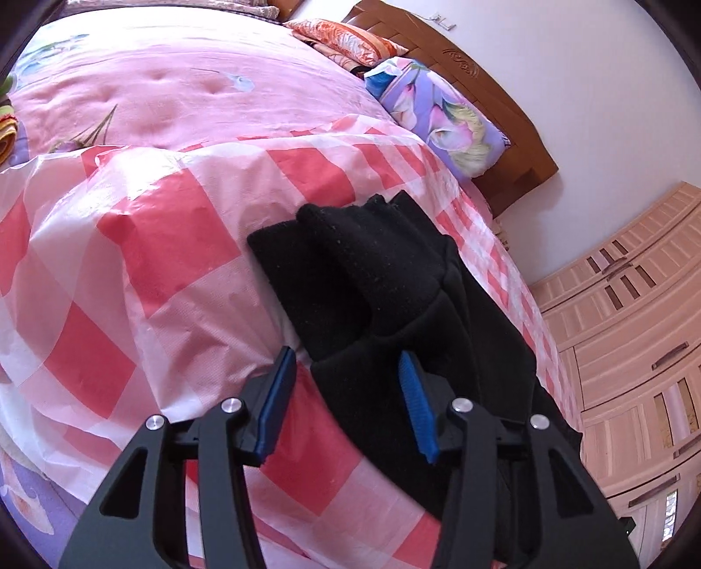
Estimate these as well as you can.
Of the spot at [174, 401] and the spot at [136, 404], the camera is closer to the spot at [174, 401].
The real-world distance between the spot at [276, 112] and the spot at [355, 233] is approximately 40.5cm.
Along the camera's viewing axis, the spot at [339, 391] is 11.4cm out.
The difference in camera distance, the spot at [276, 112] minus the spot at [351, 379], is 27.9cm.
Going straight from the spot at [351, 379] to the spot at [174, 401] covers 7.8cm.
Relative to the camera, the spot at [355, 233] sits at a depth of 14.0cm.
From where the picture was taken, the spot at [517, 427] is about 6.5cm away.
